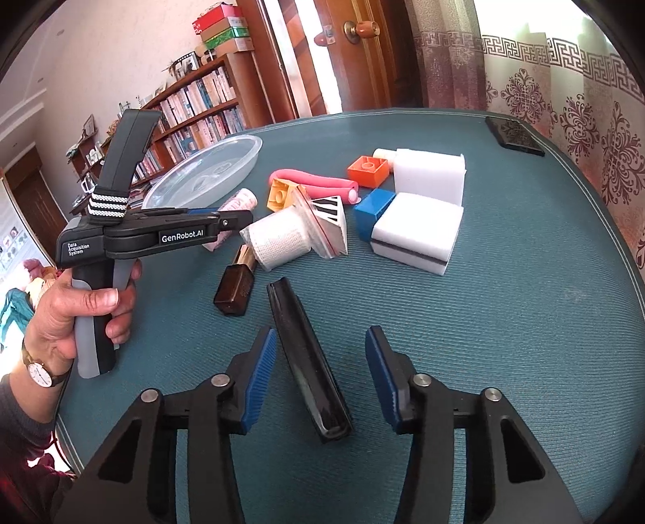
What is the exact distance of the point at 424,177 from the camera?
0.578ft

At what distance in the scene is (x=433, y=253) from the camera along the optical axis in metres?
0.14

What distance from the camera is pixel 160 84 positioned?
106.9cm

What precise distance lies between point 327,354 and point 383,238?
0.08 metres

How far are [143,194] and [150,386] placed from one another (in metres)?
2.14

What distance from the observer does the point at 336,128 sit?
0.41m

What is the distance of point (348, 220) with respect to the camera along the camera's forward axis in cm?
21.3

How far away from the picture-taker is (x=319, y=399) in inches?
3.99

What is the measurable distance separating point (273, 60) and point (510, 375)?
148.7 centimetres

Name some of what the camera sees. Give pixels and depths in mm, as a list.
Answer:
- case (311, 363): 113 mm

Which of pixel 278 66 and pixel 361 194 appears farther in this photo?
pixel 278 66

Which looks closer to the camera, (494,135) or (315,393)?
(315,393)

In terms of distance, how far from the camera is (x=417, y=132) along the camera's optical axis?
324mm

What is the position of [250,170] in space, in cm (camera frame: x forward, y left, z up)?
(33.1, 9.8, 14.3)

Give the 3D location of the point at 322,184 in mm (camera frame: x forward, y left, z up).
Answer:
(241, -4, 86)

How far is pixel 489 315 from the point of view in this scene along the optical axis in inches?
4.83

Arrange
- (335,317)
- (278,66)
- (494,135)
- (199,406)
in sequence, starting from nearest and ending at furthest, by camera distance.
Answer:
(199,406) < (335,317) < (494,135) < (278,66)

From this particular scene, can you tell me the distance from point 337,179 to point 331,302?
0.13 m
